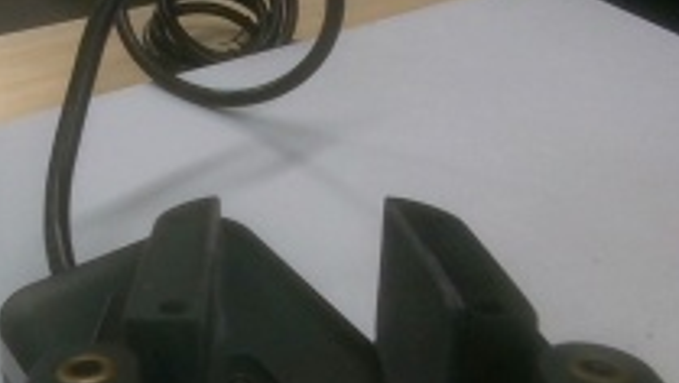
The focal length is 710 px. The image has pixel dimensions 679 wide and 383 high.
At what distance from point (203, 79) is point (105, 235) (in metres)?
0.116

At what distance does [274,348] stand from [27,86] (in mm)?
242

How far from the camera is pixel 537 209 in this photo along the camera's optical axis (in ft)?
0.983

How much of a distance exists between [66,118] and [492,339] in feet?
0.505

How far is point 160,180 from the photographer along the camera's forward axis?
9.97 inches

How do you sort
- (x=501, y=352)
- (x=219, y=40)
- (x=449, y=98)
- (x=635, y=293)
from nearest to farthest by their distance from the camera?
(x=501, y=352) < (x=635, y=293) < (x=449, y=98) < (x=219, y=40)

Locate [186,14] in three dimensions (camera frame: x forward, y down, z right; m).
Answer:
(0.393, -0.100, -0.087)

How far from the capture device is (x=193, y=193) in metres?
0.252

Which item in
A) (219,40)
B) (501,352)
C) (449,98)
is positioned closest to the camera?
(501,352)

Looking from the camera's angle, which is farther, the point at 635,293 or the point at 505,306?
the point at 635,293

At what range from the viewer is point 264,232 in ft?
0.807

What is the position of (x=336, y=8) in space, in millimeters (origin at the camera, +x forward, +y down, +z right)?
(263, -67, -2)

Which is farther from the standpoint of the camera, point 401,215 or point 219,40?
point 219,40

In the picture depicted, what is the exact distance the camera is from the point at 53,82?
0.324m

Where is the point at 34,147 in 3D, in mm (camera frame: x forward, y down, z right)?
(249, -16, -113)

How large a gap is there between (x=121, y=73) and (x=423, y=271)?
28.5 centimetres

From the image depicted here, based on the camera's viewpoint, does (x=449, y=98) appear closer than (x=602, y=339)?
No

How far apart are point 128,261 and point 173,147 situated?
0.461 ft

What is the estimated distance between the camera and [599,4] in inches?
20.41

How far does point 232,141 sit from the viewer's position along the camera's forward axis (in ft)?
0.929

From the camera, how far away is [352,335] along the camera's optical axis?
140 mm

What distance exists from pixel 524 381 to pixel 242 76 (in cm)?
27.2

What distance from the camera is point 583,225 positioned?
0.978ft
